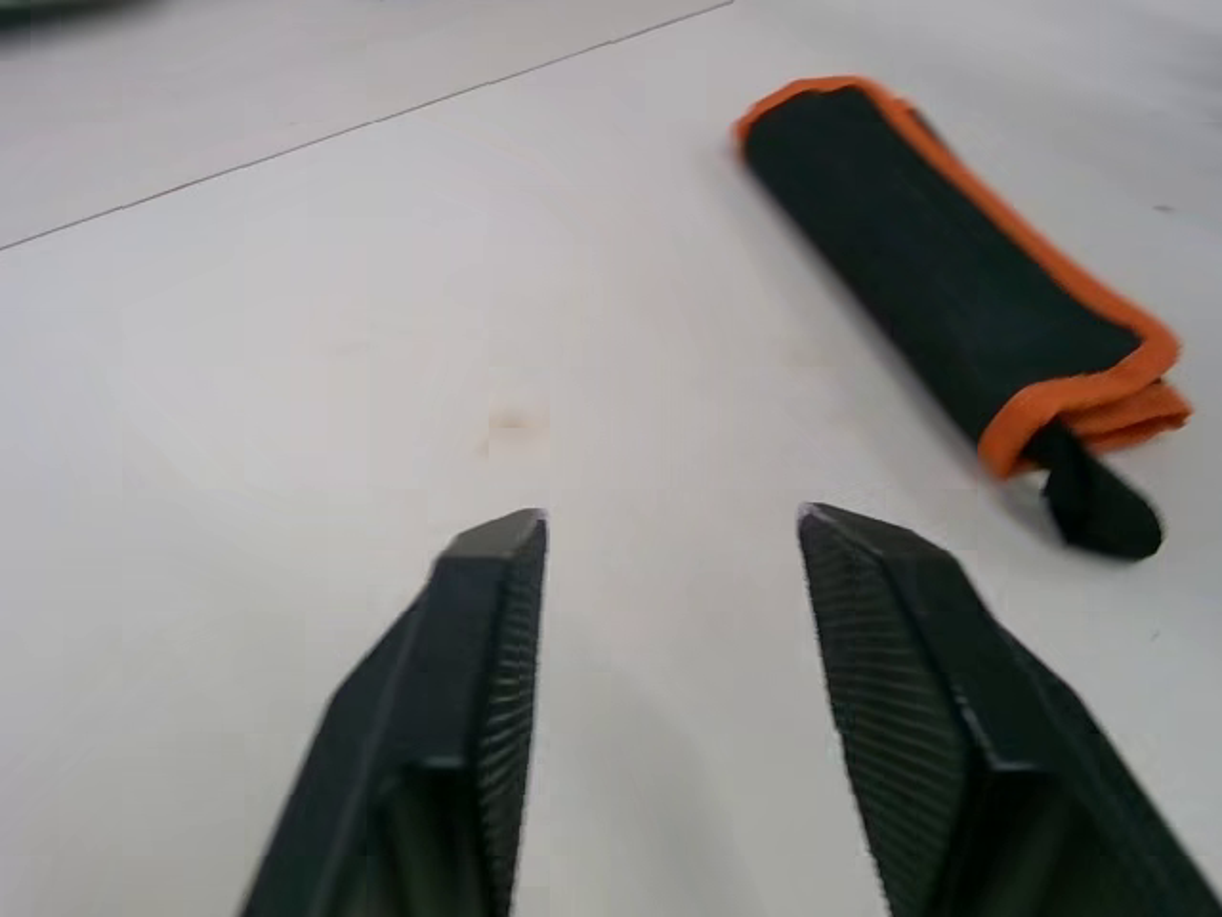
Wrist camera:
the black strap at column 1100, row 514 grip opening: 0.8 in.
